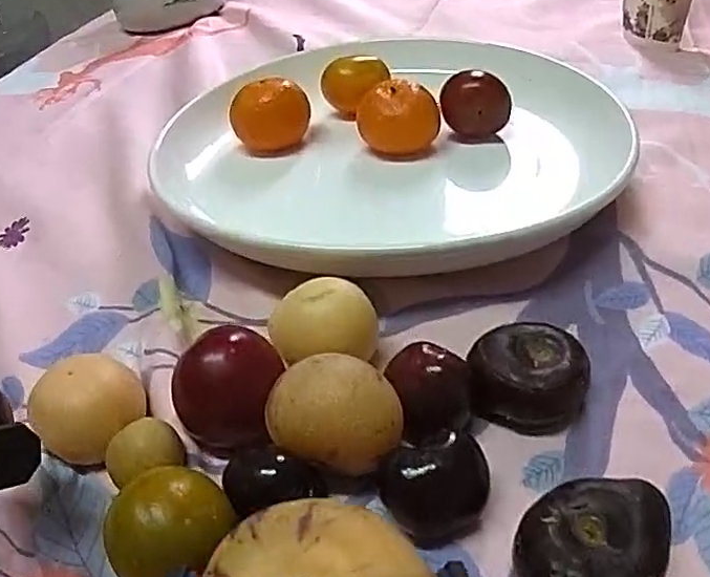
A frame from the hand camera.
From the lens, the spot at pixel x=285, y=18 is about 61.8 cm away.
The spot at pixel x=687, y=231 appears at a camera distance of 28.5 cm.
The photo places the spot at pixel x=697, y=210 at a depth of 29.9 cm.
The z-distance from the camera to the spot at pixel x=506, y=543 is 18.0 cm.
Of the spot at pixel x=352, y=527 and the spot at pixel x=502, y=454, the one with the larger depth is the spot at pixel x=502, y=454.
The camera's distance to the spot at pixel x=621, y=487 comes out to 16.6 cm.
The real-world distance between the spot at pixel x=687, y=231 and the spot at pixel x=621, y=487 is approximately 17.0 cm.
